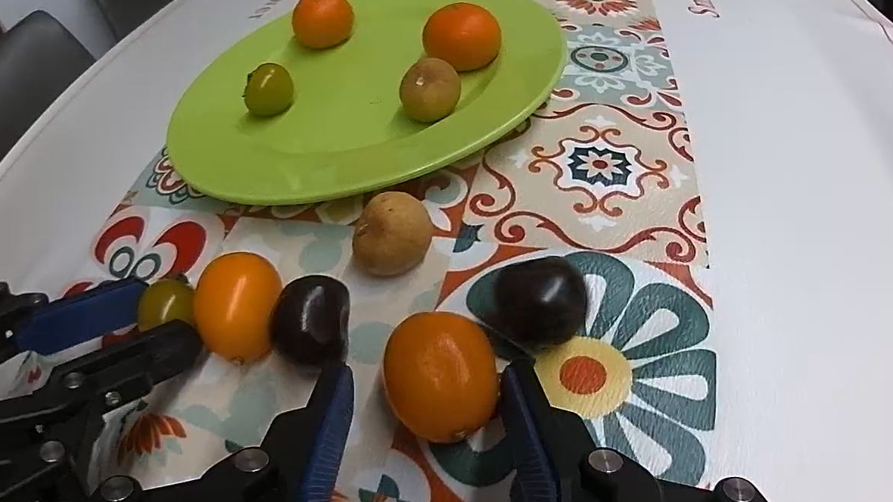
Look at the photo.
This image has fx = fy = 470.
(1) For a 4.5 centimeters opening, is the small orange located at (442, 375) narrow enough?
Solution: yes
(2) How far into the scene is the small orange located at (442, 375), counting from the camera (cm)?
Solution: around 11 centimeters
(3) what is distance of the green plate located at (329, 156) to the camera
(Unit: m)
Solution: around 0.19 meters
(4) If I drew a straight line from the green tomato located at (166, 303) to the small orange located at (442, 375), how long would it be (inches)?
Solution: around 4 inches
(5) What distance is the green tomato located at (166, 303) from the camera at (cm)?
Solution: around 14 centimeters
